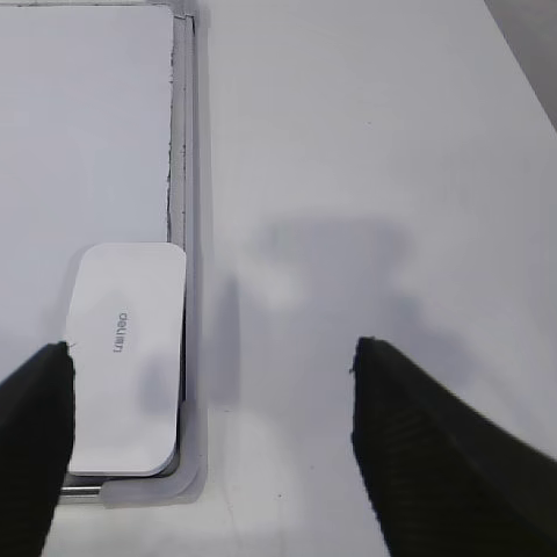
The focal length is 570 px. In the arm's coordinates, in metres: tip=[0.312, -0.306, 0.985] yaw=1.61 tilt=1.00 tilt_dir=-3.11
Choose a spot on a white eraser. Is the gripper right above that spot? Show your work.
White eraser: at (128, 354)
Going straight down, the gripper lands at: (198, 519)
Error right in the image ≈ -0.035 m
Error up in the image ≈ 0.069 m
Image right, in the arm's axes = (cos(yaw), sin(yaw)) = (cos(1.61), sin(1.61)) = (-0.039, 0.999)
Image up, in the arm's axes = (-sin(yaw), cos(yaw)) = (-0.999, -0.039)
Move = error right × image right + error up × image up = -0.035 × (-0.039, 0.999) + 0.069 × (-0.999, -0.039) = (-0.068, -0.038) m
Target = tip + move = (0.312, -0.306) + (-0.068, -0.038) = (0.244, -0.344) m
Distance to move = √((-0.068)² + (-0.038)²) = 0.078 m
Lined up (within 0.02 m)? 0.078 ≥ 0.02, so no
